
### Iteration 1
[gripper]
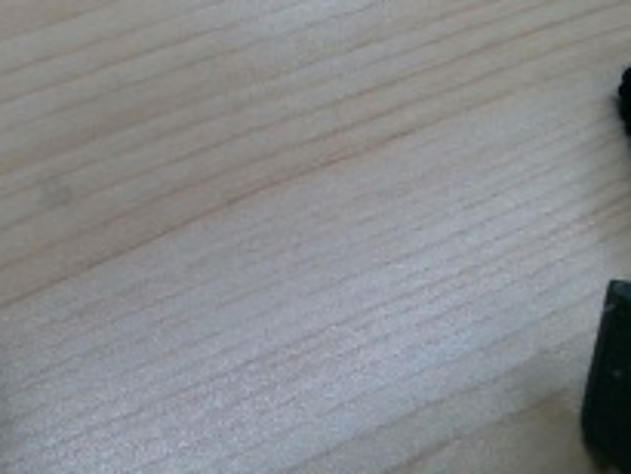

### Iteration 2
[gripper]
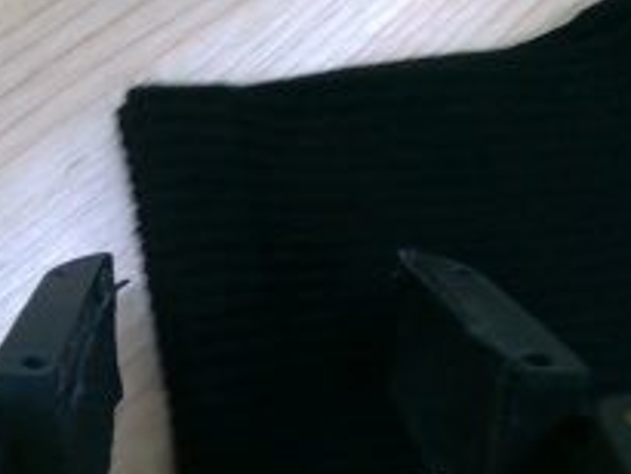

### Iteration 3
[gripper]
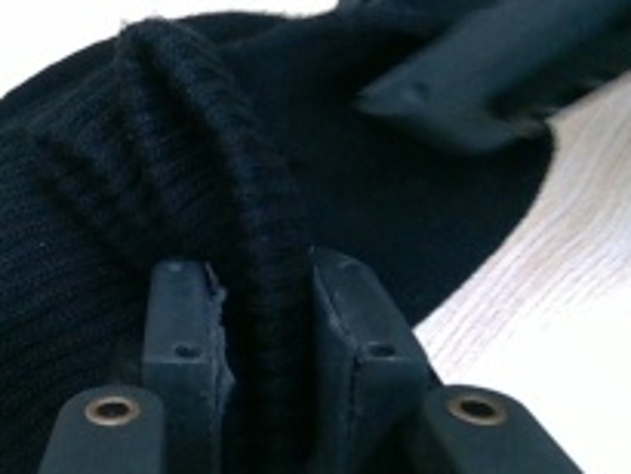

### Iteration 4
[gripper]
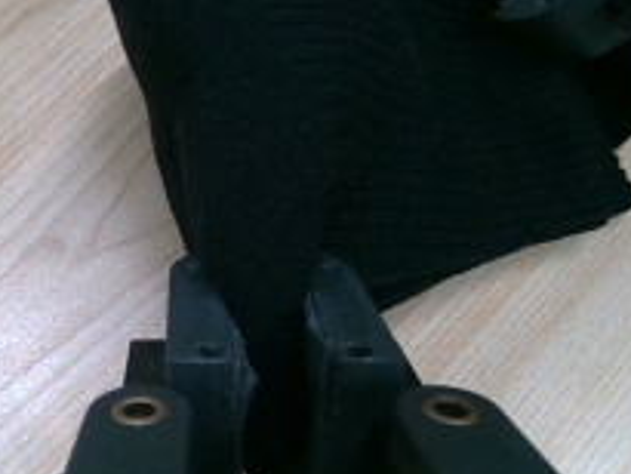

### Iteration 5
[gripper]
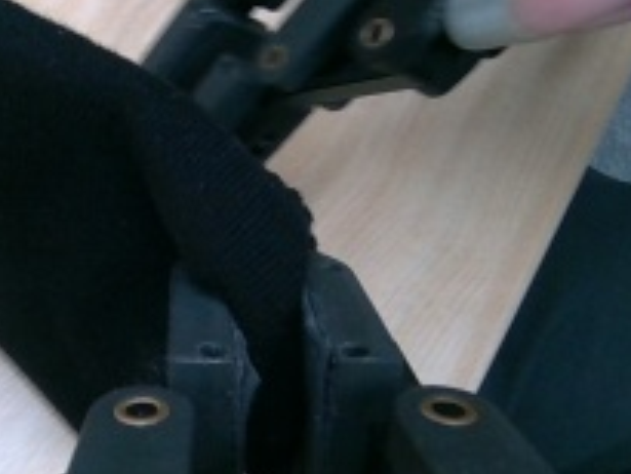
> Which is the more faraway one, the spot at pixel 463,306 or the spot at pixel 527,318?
The spot at pixel 527,318
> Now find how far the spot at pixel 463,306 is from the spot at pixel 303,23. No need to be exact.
10 centimeters
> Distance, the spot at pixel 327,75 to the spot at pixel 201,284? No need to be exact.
6 centimeters
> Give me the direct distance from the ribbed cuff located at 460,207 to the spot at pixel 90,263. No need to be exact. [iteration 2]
7 centimeters
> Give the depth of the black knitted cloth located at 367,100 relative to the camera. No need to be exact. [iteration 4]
11 centimeters
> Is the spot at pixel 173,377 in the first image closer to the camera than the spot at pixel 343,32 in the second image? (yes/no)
Yes
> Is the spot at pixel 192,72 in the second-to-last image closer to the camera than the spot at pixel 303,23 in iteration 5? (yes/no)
Yes
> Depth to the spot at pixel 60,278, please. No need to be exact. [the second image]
9 centimeters
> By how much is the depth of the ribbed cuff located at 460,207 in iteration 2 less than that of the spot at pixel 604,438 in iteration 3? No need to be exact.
3 centimeters
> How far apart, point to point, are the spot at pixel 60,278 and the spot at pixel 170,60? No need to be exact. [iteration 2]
6 centimeters
